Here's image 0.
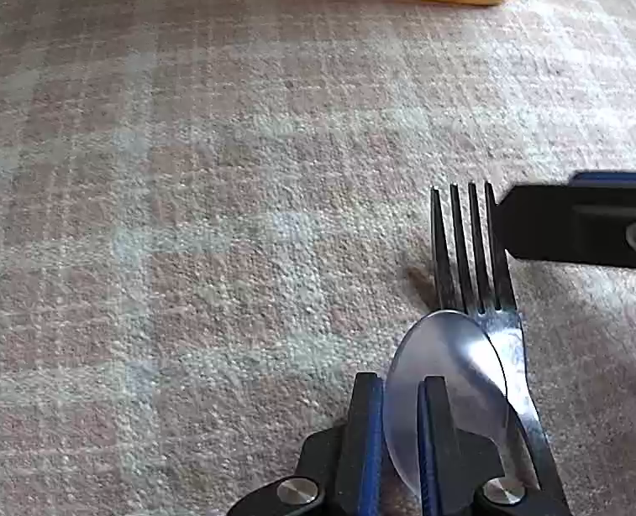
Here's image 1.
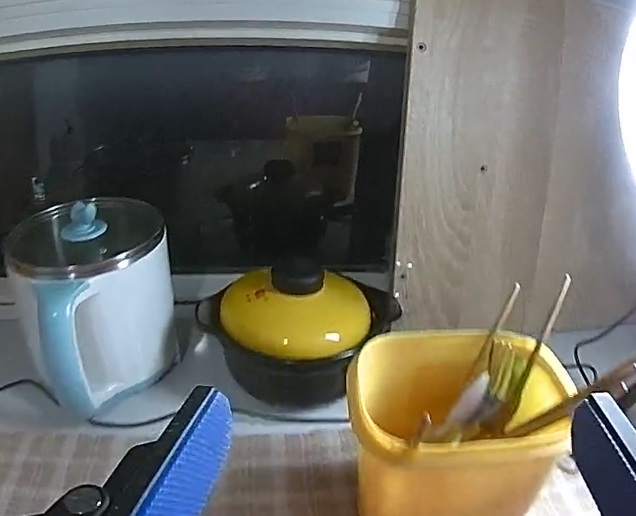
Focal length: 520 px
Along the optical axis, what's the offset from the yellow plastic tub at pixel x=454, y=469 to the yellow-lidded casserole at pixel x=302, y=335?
Measured from the camera, the yellow-lidded casserole at pixel x=302, y=335 sits behind the yellow plastic tub at pixel x=454, y=469 by 18.4 centimetres.
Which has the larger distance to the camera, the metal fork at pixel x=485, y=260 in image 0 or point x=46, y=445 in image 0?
Of the metal fork at pixel x=485, y=260 in image 0 and point x=46, y=445 in image 0, the camera is farther from the metal fork at pixel x=485, y=260 in image 0.
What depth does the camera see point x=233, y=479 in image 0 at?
The range from the camera to point x=233, y=479 in image 0 is 11.8 centimetres.
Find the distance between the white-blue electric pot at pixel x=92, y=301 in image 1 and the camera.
Measured from the camera, the white-blue electric pot at pixel x=92, y=301 in image 1 is 41.5 centimetres away.
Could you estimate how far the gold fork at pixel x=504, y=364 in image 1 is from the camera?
The depth at the gold fork at pixel x=504, y=364 in image 1 is 35.2 centimetres.
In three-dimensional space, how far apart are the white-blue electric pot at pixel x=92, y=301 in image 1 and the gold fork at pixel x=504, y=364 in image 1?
The distance of the white-blue electric pot at pixel x=92, y=301 in image 1 from the gold fork at pixel x=504, y=364 in image 1 is about 33.6 centimetres.
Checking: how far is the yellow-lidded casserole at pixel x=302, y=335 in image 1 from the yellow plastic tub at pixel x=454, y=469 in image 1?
In the real scene, the yellow-lidded casserole at pixel x=302, y=335 in image 1 and the yellow plastic tub at pixel x=454, y=469 in image 1 are separated by 21.0 centimetres, point to point.
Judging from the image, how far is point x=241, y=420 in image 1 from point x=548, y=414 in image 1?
The vector from point x=241, y=420 in image 1 to point x=548, y=414 in image 1 has a length of 28.1 centimetres.
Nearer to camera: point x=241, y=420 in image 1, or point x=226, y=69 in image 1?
Comparing point x=241, y=420 in image 1 and point x=226, y=69 in image 1, the smaller distance from the camera belongs to point x=241, y=420 in image 1.
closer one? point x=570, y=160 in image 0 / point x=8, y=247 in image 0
For point x=570, y=160 in image 0 versus point x=8, y=247 in image 0, closer to the camera is point x=8, y=247 in image 0.
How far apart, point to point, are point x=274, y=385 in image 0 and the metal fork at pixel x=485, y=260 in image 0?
From point x=274, y=385 in image 0 to the metal fork at pixel x=485, y=260 in image 0 it is 7.2 centimetres.
